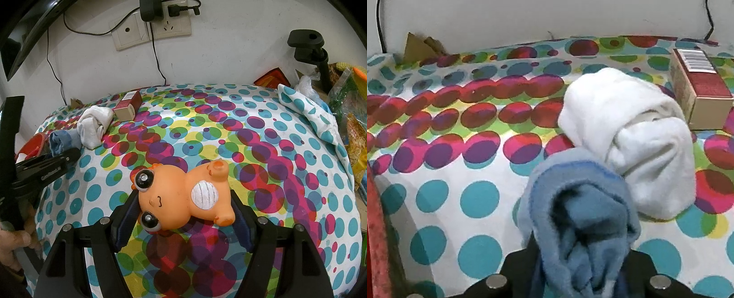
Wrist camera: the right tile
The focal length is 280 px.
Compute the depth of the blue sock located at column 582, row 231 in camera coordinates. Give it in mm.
Approx. 93 millimetres.
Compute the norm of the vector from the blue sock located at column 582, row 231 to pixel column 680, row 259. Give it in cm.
Approx. 6.0 centimetres.
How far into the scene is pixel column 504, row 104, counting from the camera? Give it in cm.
Approx. 21.1 centimetres.
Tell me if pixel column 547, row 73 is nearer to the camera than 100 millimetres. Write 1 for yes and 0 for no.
0
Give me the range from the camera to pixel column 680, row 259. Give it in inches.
Approx. 4.5 inches.
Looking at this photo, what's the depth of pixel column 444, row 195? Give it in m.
Approx. 0.161 metres.
